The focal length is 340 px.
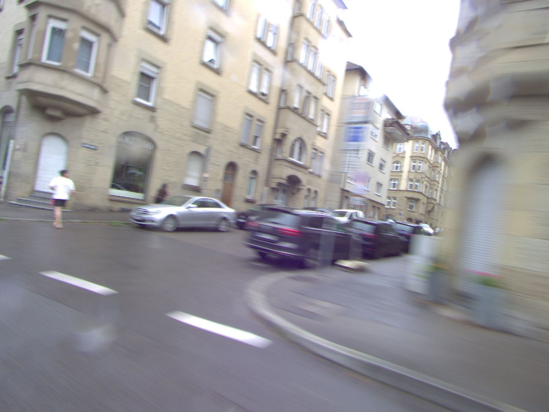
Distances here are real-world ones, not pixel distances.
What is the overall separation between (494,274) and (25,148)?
16.9m

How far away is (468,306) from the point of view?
5.97 meters

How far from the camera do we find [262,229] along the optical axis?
28.2ft

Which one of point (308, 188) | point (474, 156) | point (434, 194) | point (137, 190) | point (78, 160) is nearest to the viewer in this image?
point (474, 156)

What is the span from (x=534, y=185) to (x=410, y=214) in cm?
5640

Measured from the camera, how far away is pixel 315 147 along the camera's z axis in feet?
95.7

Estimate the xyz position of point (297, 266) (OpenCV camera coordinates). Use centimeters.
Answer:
(64, 160, 917)

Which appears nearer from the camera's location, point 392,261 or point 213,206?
point 392,261

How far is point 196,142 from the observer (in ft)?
63.7

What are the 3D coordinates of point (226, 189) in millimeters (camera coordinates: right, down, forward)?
(-3033, -1029, 22015)

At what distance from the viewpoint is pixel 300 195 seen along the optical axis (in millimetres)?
28240

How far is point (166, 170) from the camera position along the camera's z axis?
18.1m

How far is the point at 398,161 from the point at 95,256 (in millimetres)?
59510

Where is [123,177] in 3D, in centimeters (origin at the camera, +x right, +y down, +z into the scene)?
(-873, -159, 2031)

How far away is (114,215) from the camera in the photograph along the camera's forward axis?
1543 cm

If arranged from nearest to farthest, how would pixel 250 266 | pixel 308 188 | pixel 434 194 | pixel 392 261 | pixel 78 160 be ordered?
1. pixel 250 266
2. pixel 392 261
3. pixel 78 160
4. pixel 308 188
5. pixel 434 194

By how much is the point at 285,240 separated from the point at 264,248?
0.60 meters

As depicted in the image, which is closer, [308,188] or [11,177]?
[11,177]

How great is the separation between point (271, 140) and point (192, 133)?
6.97 meters

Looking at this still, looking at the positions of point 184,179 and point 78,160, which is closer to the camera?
point 78,160

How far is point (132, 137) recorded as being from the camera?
16.8 meters

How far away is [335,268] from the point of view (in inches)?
367

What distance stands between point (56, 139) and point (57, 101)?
1.78 m
